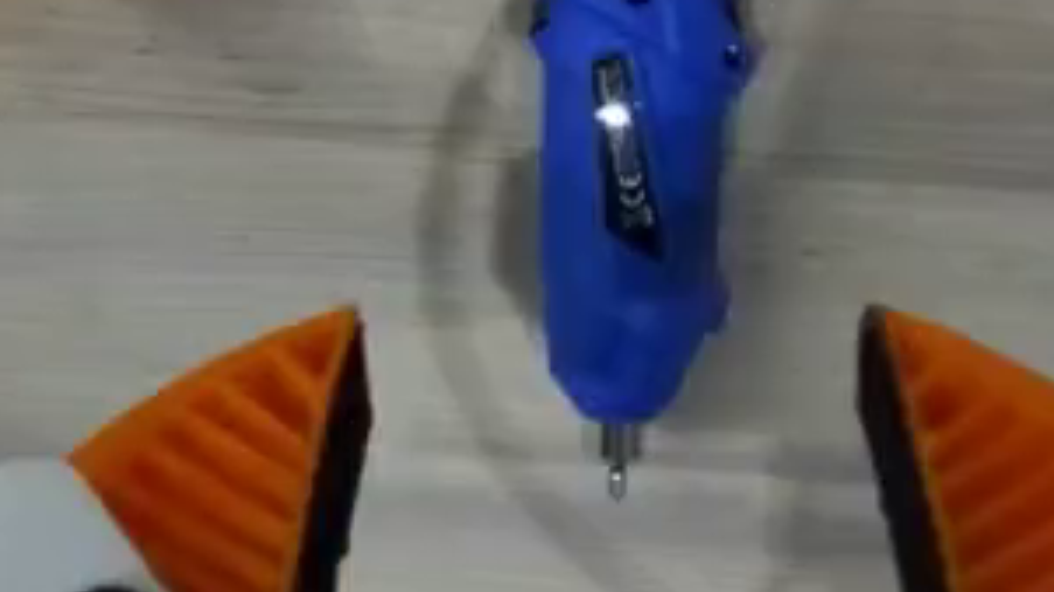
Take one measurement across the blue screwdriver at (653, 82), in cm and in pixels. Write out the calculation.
Physical size ≈ 4.9 cm
Edges: (544, 82), (744, 82)
Size in the image = 744 - 544 = 200 px
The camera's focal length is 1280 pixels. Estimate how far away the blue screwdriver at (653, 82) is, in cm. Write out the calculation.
Distance from the camera = focal length × physical size / size in the image = 1280 × 4.9 / 200 = 31.4 cm
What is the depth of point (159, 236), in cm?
36.8
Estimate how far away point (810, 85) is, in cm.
34.6
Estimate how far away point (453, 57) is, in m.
0.351
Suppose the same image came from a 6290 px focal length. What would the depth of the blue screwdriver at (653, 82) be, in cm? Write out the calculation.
Distance from the camera = focal length × physical size / size in the image = 6290 × 4.9 / 200 = 154.1 cm
